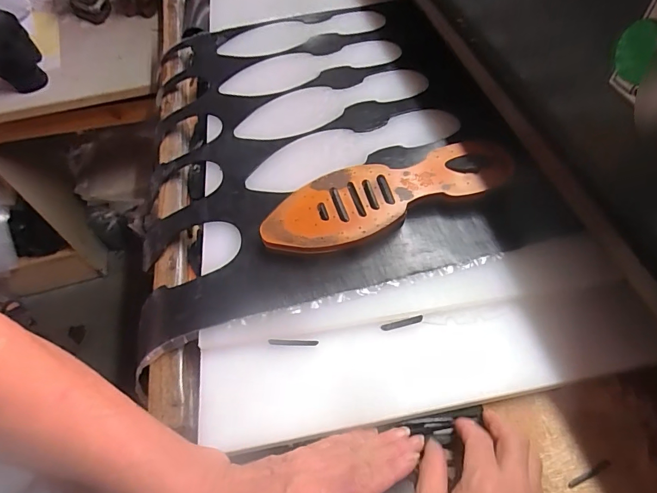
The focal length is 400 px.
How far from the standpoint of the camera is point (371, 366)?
0.389 m

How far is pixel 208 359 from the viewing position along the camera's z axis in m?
0.396

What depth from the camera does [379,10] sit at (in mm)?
750

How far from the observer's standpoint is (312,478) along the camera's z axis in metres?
0.290

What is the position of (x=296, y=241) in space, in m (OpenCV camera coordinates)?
(-0.032, -0.004, 0.420)

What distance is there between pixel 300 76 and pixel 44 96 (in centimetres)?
88.2

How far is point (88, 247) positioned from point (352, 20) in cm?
133.1

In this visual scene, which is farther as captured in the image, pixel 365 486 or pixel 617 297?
pixel 617 297

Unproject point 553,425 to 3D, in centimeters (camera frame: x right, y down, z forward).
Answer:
(20.5, 16.2, 34.4)

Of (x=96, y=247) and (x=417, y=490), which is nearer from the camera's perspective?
(x=417, y=490)

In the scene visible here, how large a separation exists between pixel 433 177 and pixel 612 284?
8.42 inches

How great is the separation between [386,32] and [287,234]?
460 mm

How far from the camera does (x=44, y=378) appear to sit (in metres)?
0.304

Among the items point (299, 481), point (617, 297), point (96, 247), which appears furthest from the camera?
point (96, 247)

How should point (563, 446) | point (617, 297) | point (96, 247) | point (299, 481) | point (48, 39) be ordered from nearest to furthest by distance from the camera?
point (299, 481), point (563, 446), point (617, 297), point (48, 39), point (96, 247)

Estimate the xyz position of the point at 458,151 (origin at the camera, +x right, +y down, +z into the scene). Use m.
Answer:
(0.154, -0.111, 0.472)

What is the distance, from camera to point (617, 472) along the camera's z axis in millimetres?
317

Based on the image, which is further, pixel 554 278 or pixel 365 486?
pixel 554 278

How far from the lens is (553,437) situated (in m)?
0.339

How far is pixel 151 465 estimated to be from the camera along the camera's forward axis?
0.288m

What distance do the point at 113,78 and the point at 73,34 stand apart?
0.210 meters

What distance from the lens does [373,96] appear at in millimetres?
593

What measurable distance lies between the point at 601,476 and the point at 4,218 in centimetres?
169.8
